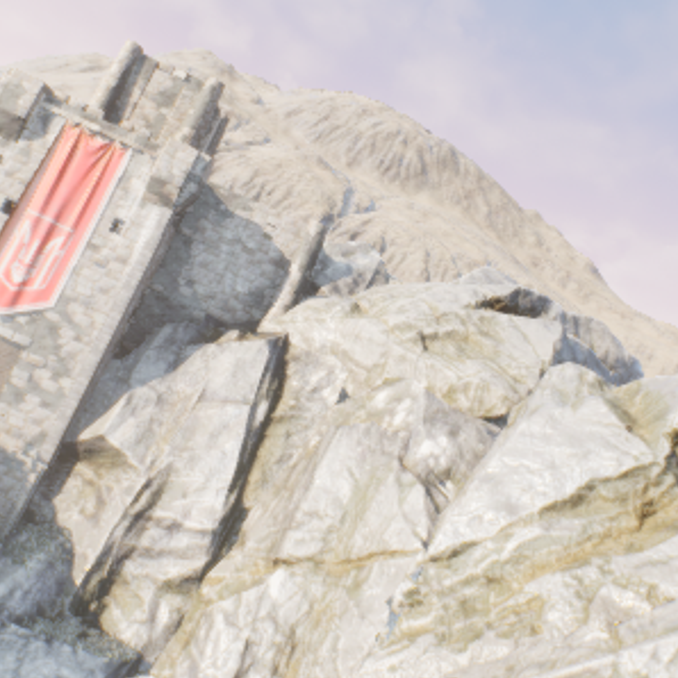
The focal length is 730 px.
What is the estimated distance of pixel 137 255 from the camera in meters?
32.4

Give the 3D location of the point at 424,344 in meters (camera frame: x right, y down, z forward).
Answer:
(3.79, 0.07, 32.06)

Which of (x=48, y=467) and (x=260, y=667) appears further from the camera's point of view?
(x=48, y=467)

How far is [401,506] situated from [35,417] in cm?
1670

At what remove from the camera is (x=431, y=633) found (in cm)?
2095

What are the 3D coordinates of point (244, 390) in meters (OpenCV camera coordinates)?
(-4.00, 1.99, 32.33)

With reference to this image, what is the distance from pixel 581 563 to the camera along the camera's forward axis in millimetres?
20856

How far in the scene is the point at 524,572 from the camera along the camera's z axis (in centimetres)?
2153

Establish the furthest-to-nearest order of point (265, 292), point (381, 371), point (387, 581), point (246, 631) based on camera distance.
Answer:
point (265, 292)
point (381, 371)
point (246, 631)
point (387, 581)

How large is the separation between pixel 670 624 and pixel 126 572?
19870 millimetres

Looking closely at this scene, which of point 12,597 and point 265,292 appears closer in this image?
point 12,597

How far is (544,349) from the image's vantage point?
1257 inches

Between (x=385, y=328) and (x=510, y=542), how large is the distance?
12.5 m

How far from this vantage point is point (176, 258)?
117 ft

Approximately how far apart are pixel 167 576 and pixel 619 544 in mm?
16193

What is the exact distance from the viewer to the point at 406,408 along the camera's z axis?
28060 mm

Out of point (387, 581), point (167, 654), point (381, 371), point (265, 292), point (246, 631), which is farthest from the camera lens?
point (265, 292)

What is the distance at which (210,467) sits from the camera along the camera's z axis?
101 ft

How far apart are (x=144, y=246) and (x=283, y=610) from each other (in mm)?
16428

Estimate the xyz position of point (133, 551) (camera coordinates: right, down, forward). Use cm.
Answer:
(-776, 783, 2964)

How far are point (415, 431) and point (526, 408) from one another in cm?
403

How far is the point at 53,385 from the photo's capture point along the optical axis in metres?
32.0

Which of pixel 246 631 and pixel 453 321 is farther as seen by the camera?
pixel 453 321
